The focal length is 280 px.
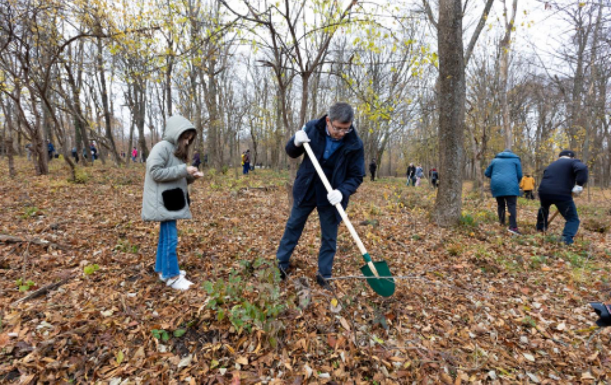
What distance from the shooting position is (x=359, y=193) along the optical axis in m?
11.3

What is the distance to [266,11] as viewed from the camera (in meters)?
4.21

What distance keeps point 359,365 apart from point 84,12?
8640mm

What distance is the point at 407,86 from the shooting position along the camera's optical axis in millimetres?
17594

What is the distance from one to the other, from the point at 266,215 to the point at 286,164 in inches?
899

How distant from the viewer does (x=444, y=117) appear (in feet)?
17.0

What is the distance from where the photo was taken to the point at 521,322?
279 cm

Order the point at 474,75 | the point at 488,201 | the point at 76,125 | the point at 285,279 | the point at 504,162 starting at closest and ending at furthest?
the point at 285,279
the point at 504,162
the point at 488,201
the point at 474,75
the point at 76,125

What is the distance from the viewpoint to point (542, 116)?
22.1 meters

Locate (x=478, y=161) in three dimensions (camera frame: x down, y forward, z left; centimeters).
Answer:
(-125, 1102, -693)

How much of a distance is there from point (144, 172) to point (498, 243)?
13.9 meters

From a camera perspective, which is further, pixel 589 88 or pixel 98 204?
pixel 589 88

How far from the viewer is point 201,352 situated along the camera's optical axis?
2244 mm

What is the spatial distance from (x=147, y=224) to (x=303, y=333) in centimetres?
383

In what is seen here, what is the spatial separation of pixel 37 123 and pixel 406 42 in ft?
36.2

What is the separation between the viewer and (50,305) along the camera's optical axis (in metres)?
2.62

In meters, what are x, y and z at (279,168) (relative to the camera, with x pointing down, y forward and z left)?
(-2.09, 23.95, 2.24)

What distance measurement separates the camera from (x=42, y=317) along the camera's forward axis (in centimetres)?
247

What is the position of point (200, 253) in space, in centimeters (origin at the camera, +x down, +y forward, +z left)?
(86, 390, 149)

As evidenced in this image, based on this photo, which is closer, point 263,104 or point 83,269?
point 83,269

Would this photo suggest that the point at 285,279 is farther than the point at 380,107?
No

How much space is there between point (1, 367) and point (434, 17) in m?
10.8

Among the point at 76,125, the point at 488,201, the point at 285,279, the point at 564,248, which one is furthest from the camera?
the point at 76,125
